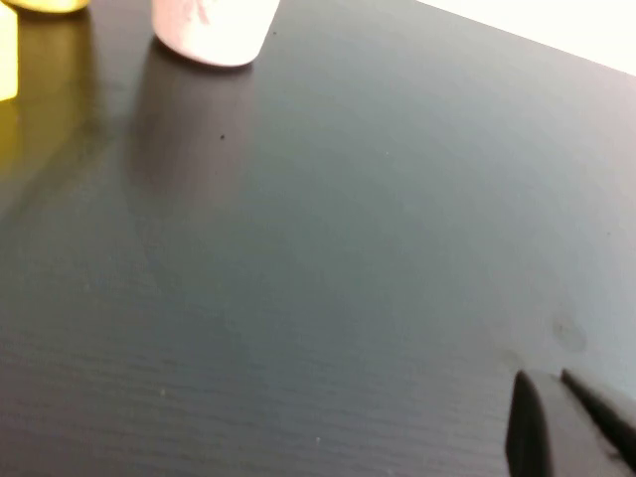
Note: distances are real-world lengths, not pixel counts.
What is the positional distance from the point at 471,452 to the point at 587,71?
0.377 m

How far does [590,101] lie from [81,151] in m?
0.338

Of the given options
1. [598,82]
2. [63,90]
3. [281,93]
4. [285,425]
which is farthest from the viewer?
[598,82]

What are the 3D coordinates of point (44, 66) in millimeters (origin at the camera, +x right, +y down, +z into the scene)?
(-105, -71, 239)

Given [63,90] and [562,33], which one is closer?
[63,90]

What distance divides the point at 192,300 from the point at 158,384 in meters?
0.030

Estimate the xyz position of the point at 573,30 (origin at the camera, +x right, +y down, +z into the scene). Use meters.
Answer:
(0.212, -0.173, 0.486)

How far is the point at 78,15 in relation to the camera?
0.278 m

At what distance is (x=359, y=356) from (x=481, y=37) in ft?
1.086

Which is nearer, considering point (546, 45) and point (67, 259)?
point (67, 259)

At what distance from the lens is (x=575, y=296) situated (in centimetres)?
23.8

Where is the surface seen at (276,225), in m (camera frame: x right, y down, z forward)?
(-0.012, -0.007, 0.212)

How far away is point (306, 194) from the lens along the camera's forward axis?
23.1 cm

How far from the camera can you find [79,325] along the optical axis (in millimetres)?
158

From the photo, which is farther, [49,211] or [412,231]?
[412,231]

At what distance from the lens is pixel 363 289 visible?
0.664 feet

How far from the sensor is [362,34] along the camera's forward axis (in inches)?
14.61

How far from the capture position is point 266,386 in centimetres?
16.3

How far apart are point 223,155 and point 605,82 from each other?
1.118ft

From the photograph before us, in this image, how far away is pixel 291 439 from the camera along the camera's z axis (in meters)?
0.154

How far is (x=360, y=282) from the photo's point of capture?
0.670 ft

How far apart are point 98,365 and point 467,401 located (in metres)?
0.106

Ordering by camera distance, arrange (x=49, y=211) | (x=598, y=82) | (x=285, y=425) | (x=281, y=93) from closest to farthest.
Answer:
1. (x=285, y=425)
2. (x=49, y=211)
3. (x=281, y=93)
4. (x=598, y=82)
